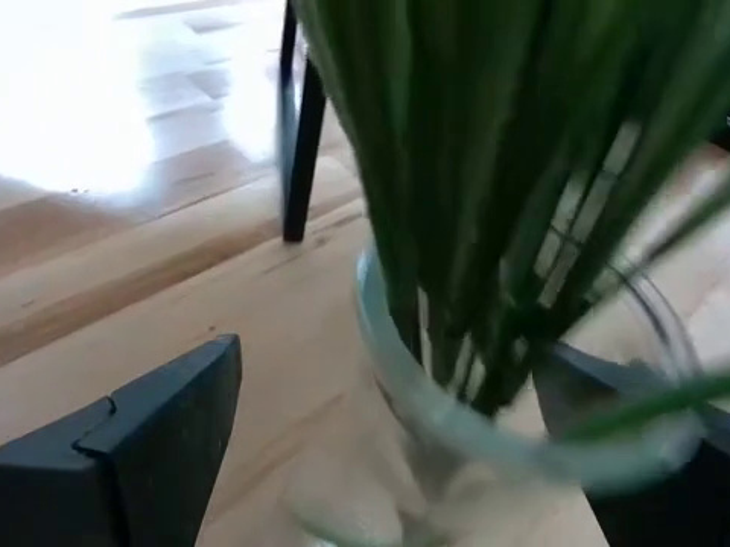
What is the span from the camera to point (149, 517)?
68mm

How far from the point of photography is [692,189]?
0.414 meters

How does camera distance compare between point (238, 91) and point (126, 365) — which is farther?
point (238, 91)

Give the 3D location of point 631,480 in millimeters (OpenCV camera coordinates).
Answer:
(43, 34, 79)

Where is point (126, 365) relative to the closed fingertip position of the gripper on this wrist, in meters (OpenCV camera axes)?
(-0.106, 0.018, 0.091)

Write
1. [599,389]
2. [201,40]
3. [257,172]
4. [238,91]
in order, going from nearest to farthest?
1. [599,389]
2. [257,172]
3. [238,91]
4. [201,40]

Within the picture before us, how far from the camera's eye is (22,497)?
0.147ft

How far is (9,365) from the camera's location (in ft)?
0.618

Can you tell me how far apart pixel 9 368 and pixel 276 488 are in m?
0.115

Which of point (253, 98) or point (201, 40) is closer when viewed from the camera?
point (253, 98)

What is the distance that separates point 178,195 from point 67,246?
65 mm

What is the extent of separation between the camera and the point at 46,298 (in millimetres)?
212

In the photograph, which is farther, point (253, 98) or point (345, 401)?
point (253, 98)

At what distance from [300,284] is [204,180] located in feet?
0.308

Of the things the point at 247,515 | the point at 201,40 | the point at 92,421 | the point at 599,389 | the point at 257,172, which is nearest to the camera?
the point at 92,421

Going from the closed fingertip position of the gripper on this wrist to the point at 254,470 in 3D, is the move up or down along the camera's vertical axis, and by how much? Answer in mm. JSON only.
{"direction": "down", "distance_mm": 55}

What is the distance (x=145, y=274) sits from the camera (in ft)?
0.765

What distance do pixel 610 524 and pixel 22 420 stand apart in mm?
192

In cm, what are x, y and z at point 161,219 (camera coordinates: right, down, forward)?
(-10.8, -2.9, 26.0)

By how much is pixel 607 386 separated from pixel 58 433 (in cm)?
8.5

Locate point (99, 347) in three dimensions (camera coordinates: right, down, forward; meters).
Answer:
(-0.112, 0.031, 0.203)

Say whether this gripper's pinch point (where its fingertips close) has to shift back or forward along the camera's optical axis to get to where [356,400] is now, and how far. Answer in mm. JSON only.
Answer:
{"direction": "forward", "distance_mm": 106}

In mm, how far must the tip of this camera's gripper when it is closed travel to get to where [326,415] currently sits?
108

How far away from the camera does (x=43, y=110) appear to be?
29.6 centimetres

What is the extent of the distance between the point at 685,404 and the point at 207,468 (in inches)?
3.05

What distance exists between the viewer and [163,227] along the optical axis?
0.840ft

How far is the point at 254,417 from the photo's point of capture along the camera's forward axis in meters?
0.199
